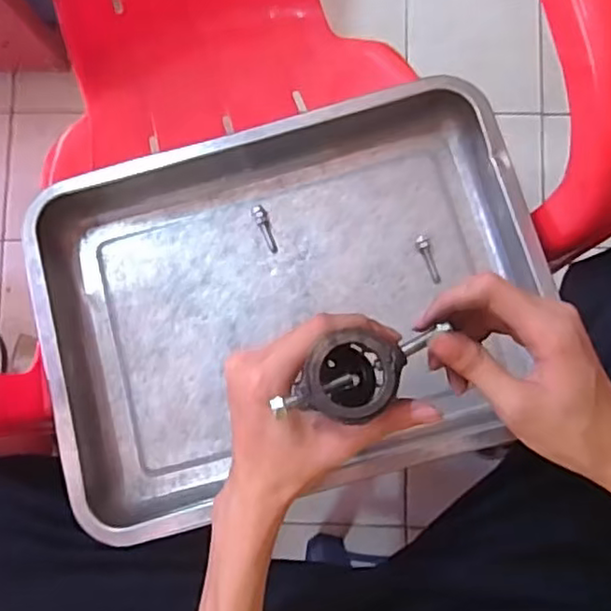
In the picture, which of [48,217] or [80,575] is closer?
[80,575]

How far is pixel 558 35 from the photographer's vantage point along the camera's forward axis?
0.41m

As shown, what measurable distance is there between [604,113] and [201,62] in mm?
359

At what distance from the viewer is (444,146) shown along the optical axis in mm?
561

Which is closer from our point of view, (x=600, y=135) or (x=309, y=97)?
(x=600, y=135)

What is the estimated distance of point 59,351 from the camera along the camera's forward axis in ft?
1.66

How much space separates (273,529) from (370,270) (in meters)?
0.24

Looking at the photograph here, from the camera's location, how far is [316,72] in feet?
1.99

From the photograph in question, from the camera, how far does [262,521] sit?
0.38 metres

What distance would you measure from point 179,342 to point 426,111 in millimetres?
285

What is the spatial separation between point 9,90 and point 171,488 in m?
0.77

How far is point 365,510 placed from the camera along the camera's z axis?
925mm

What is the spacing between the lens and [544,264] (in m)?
0.49

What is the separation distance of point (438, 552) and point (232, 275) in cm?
28.7

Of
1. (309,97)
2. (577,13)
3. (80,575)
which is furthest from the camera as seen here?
(309,97)

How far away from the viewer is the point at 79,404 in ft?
1.68

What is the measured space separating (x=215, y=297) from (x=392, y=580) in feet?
0.92

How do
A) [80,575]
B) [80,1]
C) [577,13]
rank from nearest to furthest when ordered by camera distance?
[577,13] < [80,575] < [80,1]

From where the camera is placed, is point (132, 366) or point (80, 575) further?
point (132, 366)

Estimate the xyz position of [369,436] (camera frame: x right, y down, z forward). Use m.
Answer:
(0.036, 0.073, 0.363)

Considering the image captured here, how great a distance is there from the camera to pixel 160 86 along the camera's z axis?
59.5cm

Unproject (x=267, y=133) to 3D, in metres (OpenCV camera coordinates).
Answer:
(-0.031, -0.143, 0.537)

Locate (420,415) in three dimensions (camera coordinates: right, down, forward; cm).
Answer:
(6.2, 5.9, 35.1)
